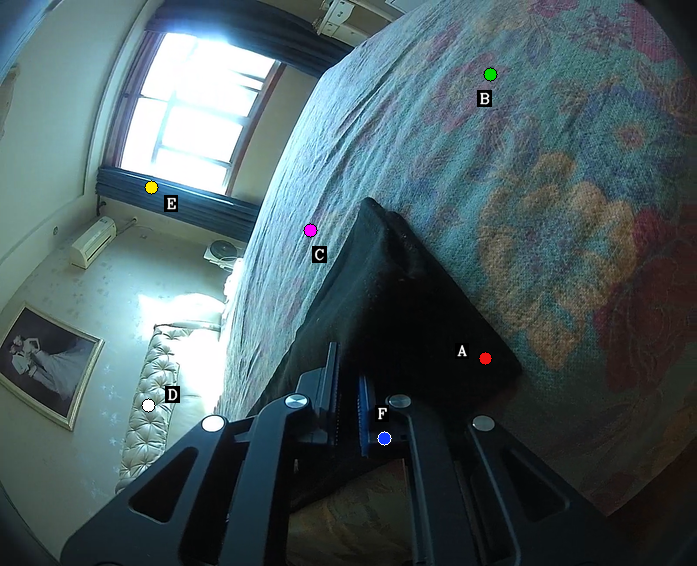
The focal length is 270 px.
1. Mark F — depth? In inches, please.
2.5 in
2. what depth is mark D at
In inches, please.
46.3 in
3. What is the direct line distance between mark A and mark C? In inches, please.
12.5 in
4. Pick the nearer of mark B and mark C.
Mark B
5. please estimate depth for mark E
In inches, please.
94.1 in
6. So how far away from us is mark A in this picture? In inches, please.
3.6 in
